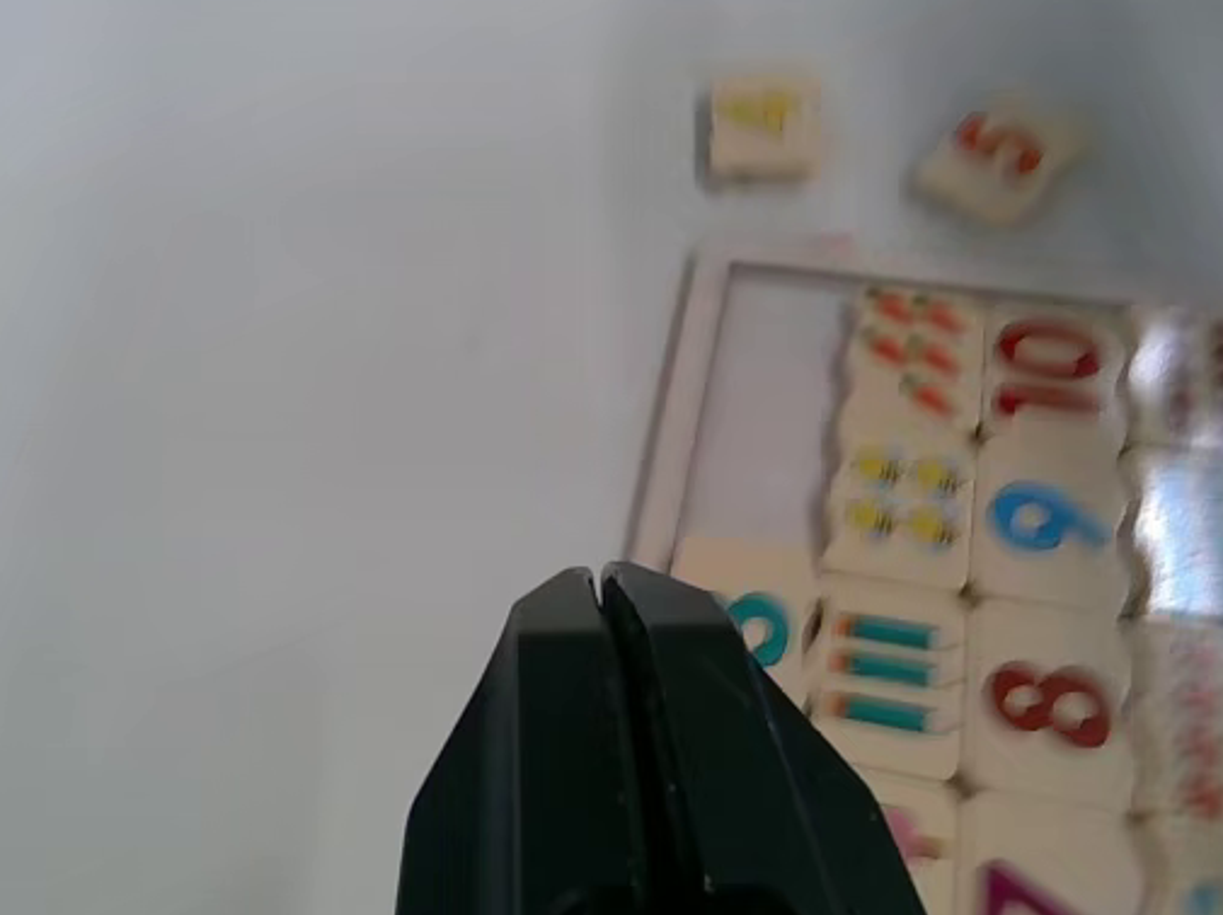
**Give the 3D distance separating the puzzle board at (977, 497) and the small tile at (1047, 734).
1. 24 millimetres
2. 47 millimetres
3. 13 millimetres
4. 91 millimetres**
2.

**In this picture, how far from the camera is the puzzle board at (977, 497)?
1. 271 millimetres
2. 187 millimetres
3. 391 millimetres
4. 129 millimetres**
2.

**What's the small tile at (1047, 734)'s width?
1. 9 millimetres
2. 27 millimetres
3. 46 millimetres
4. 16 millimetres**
2.

